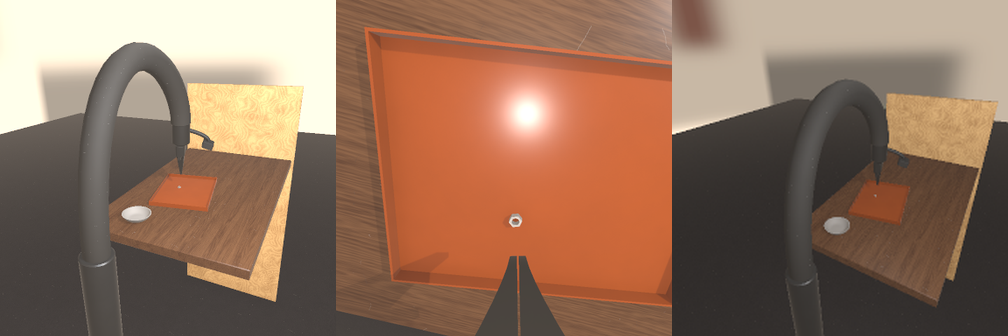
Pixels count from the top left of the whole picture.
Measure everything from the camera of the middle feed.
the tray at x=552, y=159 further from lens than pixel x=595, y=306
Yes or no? no
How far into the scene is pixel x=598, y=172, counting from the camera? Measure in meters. about 0.163 meters
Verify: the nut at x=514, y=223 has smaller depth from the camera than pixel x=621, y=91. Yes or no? no
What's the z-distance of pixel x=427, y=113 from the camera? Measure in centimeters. about 16.1 centimeters
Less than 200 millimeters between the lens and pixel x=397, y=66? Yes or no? yes
